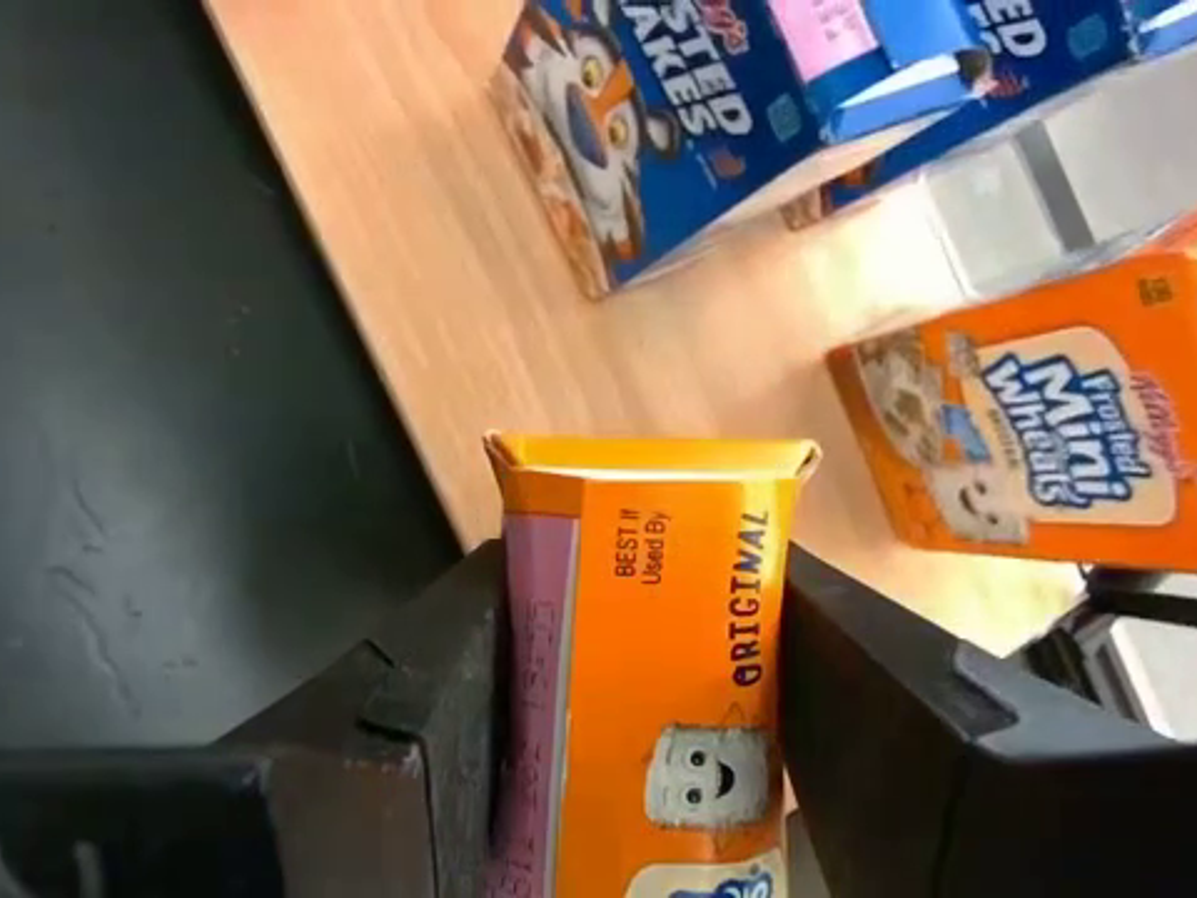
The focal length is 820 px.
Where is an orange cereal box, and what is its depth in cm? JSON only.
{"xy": [644, 520], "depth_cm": 8.2}
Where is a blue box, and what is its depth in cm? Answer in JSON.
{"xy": [1061, 41], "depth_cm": 16.6}
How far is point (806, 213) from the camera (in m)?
0.257
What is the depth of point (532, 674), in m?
0.084
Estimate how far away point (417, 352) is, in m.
0.232
